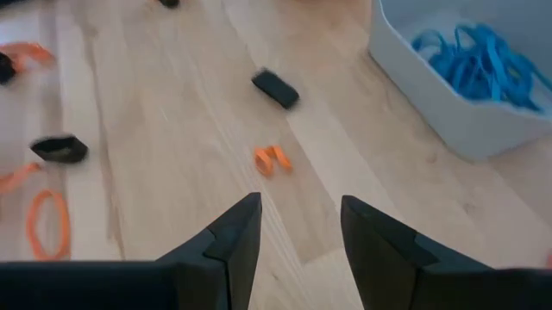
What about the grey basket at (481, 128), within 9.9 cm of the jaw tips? no
